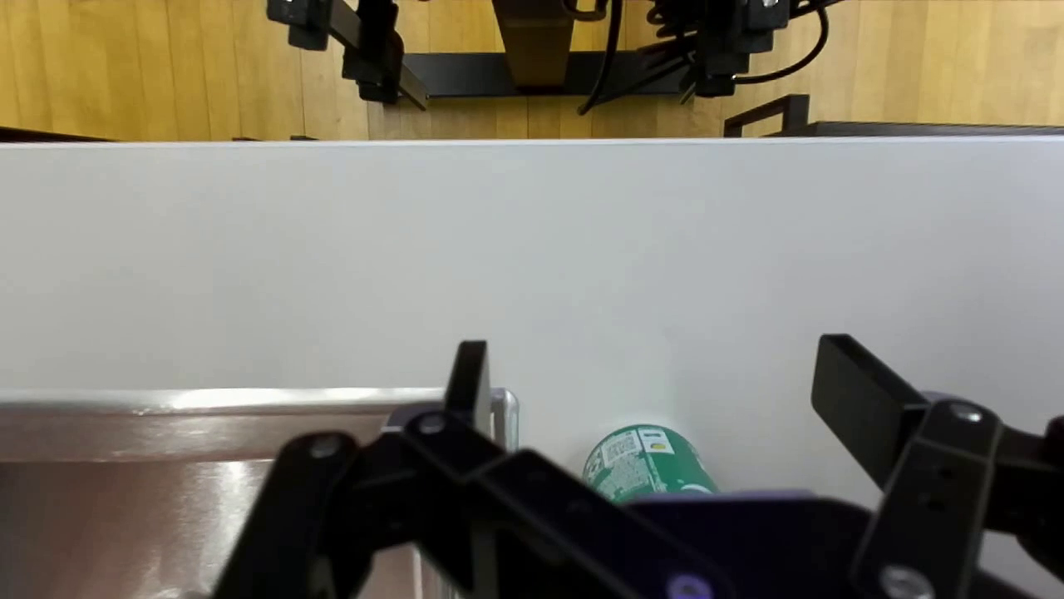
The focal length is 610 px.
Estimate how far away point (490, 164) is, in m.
0.263
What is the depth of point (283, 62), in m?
1.096
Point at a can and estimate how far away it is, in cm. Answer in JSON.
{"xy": [644, 460], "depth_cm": 24.3}
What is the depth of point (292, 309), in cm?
27.4
